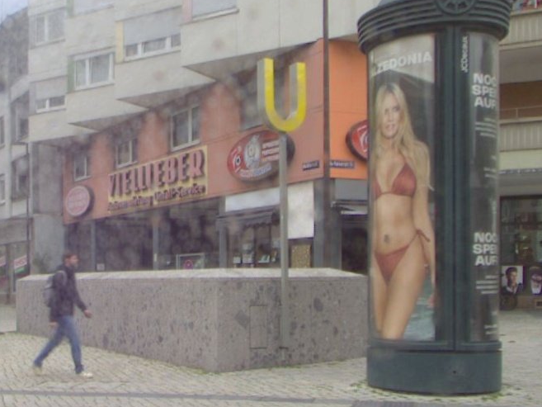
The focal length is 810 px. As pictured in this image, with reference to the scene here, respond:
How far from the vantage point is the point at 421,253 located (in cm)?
995

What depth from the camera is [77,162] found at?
116ft

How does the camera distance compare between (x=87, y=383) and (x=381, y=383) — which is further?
(x=87, y=383)

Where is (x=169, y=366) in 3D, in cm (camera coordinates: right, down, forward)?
(-157, 244, 1258)

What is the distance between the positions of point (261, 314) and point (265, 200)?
1126 cm

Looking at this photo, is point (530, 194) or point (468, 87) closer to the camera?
point (468, 87)

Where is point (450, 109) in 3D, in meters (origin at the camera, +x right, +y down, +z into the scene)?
(1.94, -0.99, 9.94)

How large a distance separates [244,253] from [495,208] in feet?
47.6

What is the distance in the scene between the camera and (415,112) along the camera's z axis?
10068mm

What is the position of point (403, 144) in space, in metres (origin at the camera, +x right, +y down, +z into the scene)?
(1.48, -0.64, 10.12)

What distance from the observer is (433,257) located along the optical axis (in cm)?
993

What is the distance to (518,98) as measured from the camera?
26.0m

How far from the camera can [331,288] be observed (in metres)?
13.1

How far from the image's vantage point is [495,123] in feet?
33.8

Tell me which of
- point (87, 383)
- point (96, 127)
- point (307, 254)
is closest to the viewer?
point (87, 383)

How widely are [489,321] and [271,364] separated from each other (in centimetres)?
349

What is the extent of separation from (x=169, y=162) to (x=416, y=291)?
18557 mm

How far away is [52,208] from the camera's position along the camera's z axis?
35974 millimetres

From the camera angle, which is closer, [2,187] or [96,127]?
[96,127]

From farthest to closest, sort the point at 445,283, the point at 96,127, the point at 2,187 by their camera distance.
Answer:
the point at 2,187
the point at 96,127
the point at 445,283

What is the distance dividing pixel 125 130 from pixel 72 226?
6983mm

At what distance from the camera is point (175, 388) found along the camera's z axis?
1032cm

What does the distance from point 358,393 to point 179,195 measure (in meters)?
17.6
